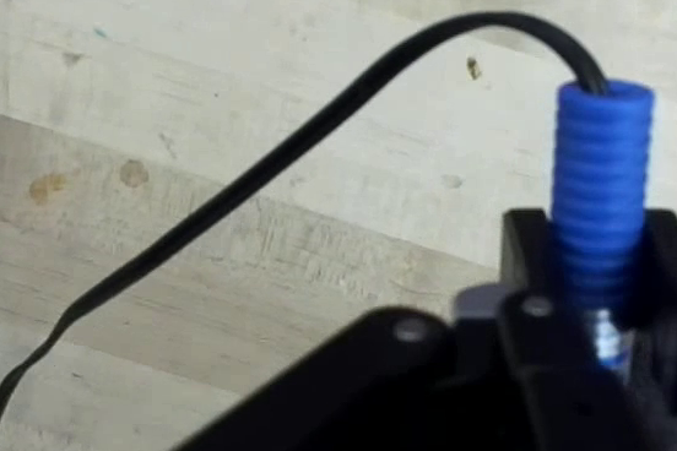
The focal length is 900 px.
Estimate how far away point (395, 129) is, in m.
0.38
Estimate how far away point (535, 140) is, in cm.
37.8
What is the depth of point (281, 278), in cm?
39.6
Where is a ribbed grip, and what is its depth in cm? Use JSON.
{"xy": [604, 121], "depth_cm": 15.3}
